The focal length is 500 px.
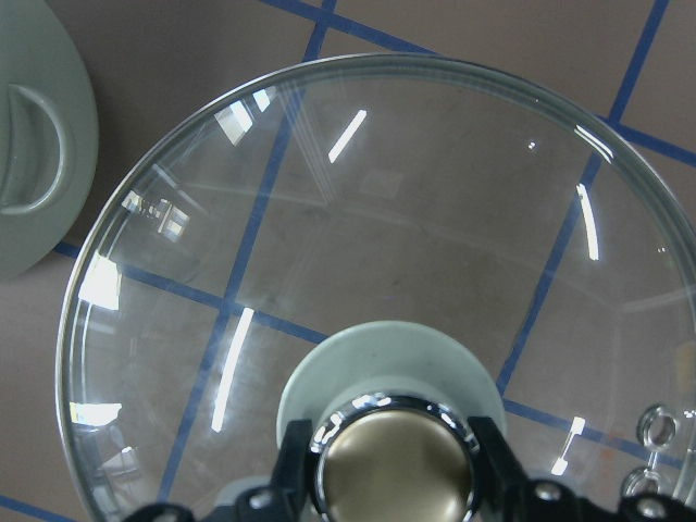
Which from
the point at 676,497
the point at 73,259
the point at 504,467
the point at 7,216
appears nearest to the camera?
the point at 504,467

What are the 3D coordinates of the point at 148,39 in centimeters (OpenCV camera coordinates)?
(-15.7, -16.6, 38.0)

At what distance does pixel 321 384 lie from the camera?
0.154m

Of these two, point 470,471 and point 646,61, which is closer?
point 470,471

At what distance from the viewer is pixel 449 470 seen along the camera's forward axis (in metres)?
0.128

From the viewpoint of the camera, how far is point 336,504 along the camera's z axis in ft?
0.417

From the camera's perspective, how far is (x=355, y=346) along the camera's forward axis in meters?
0.156

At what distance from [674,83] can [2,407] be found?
60.9 cm

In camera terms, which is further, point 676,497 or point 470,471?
point 676,497

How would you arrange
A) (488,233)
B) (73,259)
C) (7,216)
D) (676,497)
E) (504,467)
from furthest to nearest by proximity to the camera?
(73,259)
(488,233)
(7,216)
(676,497)
(504,467)

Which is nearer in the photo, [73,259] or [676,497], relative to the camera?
[676,497]

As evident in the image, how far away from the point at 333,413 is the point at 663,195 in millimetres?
162

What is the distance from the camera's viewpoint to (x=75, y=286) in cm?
19.3

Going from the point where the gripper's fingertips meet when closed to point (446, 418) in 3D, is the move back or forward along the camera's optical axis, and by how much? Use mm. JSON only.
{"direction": "back", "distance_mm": 29}

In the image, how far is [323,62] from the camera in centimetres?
19.1

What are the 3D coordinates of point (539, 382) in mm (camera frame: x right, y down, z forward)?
(157, 106, 426)

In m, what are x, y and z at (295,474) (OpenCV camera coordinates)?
(-0.015, 0.054, 0.124)

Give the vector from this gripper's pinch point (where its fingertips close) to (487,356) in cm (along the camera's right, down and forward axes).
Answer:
(9.9, 2.1, 25.7)

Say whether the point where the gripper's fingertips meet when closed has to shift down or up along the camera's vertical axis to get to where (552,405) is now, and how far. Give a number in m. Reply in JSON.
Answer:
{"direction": "down", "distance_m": 0.064}

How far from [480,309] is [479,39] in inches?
8.18

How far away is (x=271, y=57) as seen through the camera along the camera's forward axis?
1.252ft

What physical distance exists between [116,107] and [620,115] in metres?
0.390

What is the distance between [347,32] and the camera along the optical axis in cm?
38.0

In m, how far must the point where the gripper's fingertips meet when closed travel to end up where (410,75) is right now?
0.138

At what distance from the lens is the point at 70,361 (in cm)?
19.4

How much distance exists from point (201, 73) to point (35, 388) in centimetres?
29.8

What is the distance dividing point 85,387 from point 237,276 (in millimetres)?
144
